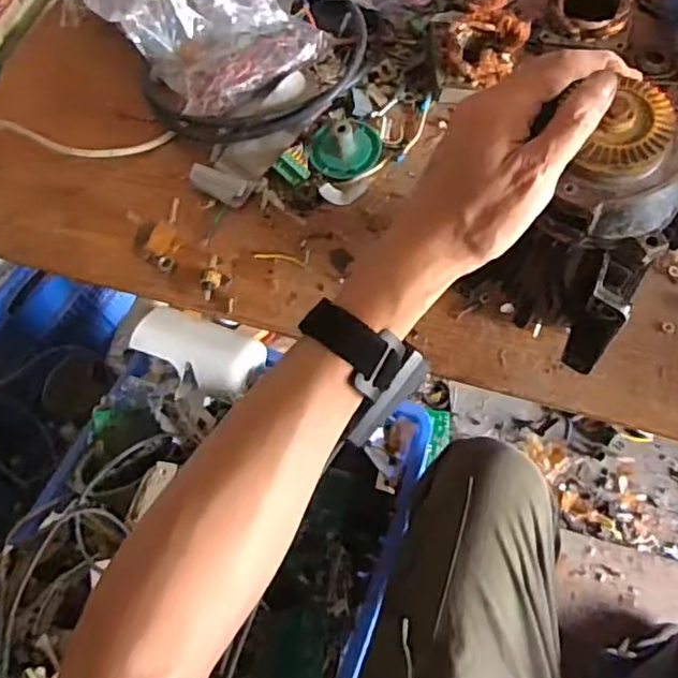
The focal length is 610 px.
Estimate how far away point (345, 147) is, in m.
0.564
